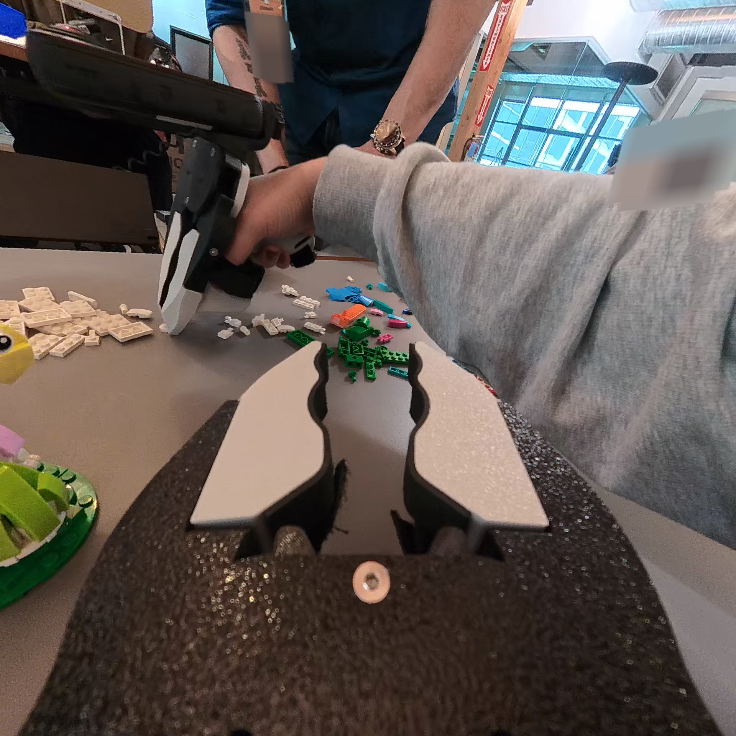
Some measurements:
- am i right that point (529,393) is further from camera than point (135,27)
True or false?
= false
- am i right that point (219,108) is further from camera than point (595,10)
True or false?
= false
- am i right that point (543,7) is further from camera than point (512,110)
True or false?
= false
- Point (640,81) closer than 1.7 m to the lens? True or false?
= false
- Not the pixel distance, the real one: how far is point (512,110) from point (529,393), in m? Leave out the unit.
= 6.58
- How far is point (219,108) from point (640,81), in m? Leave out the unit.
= 4.01
